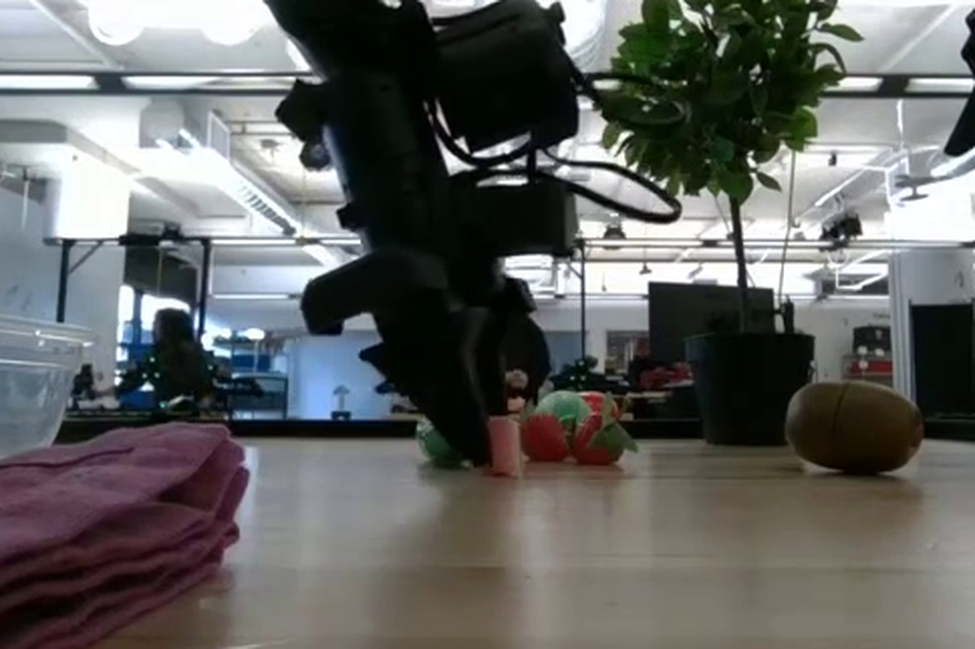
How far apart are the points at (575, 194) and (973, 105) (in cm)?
25.6
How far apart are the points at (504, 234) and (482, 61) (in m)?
0.090
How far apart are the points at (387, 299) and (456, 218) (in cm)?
7.7
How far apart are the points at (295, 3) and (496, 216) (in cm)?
15.0
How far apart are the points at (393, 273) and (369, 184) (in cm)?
9.5
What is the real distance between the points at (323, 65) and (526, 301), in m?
0.175
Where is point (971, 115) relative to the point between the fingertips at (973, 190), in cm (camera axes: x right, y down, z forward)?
-1.7, -3.9, -2.4
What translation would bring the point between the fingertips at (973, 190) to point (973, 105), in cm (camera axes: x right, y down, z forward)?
-1.6, -4.5, -2.3
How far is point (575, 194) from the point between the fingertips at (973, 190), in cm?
26.9
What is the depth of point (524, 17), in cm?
33.6
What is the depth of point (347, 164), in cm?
33.5
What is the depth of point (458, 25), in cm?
35.2
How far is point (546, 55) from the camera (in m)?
0.328
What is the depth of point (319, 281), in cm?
26.1
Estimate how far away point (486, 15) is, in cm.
35.2
